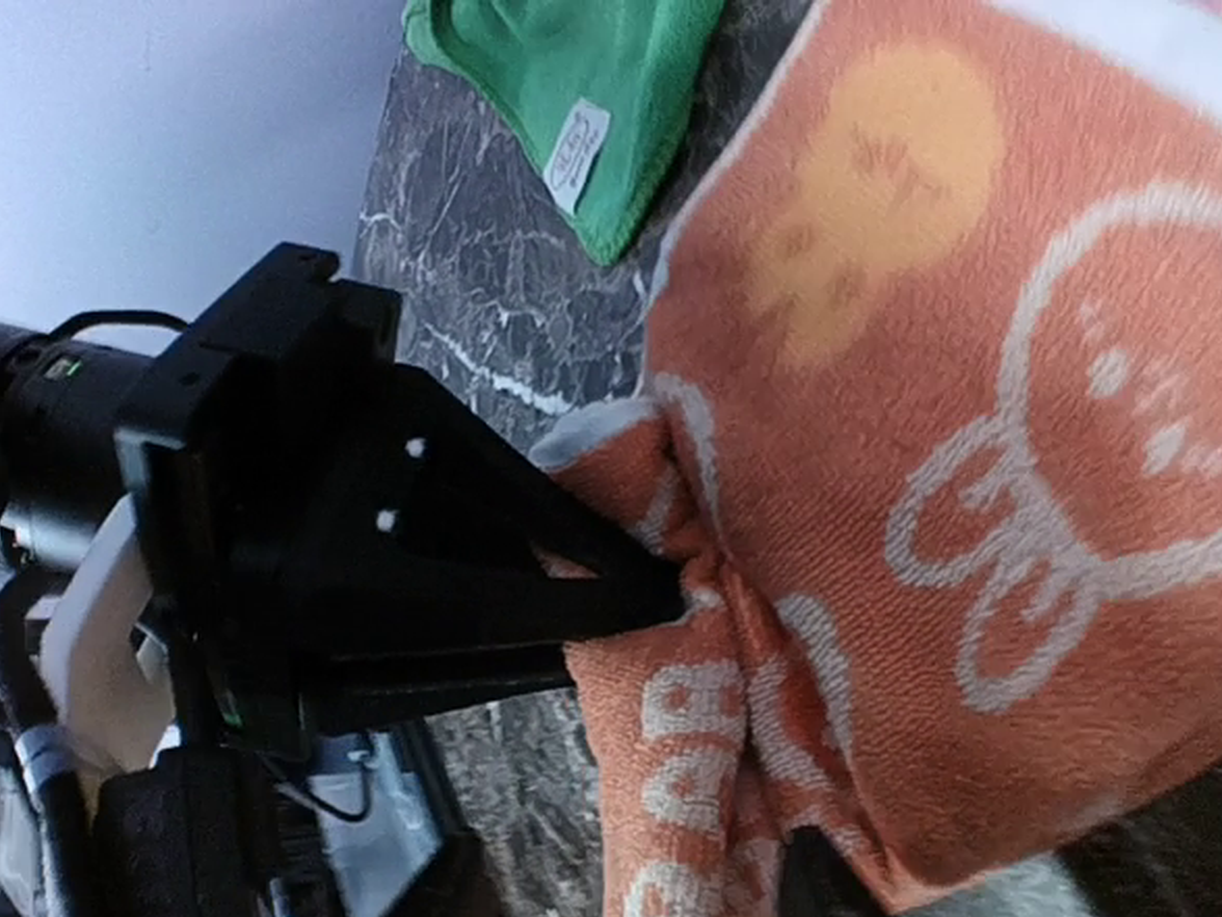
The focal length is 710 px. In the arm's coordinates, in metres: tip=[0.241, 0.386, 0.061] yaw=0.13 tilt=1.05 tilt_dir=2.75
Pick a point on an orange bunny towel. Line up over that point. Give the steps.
Orange bunny towel: at (965, 441)
Spot straight below the gripper: (808, 802)
Error right in the image ≈ 0.026 m
Error up in the image ≈ 0.060 m
Image right, in the arm's axes = (cos(yaw), sin(yaw)) = (cos(0.13), sin(0.13)) = (0.992, 0.130)
Image up, in the arm's axes = (-sin(yaw), cos(yaw)) = (-0.130, 0.992)
Move = error right · image right + error up · image up = 0.026 · (0.992, 0.130) + 0.060 · (-0.130, 0.992) = (0.018, 0.063) m
Target = tip + move = (0.241, 0.386) + (0.018, 0.063) = (0.259, 0.449) m
Length of the move = √(0.018² + 0.063²) = 0.066 m
Lined up before moving (within 0.02 m)? 0.066 ≥ 0.02, so no
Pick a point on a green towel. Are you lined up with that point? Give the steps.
Green towel: at (572, 71)
Spot straight below the gripper: (808, 802)
Error right in the image ≈ -0.110 m
Error up in the image ≈ 0.199 m
Image right, in the arm's axes = (cos(yaw), sin(yaw)) = (cos(0.13), sin(0.13)) = (0.992, 0.130)
Image up, in the arm's axes = (-sin(yaw), cos(yaw)) = (-0.130, 0.992)
Move = error right · image right + error up · image up = -0.110 · (0.992, 0.130) + 0.199 · (-0.130, 0.992) = (-0.135, 0.183) m
Target = tip + move = (0.241, 0.386) + (-0.135, 0.183) = (0.106, 0.569) m
Length of the move = √((-0.135)² + 0.183²) = 0.227 m
Lined up (within 0.02 m)? 0.227 ≥ 0.02, so no
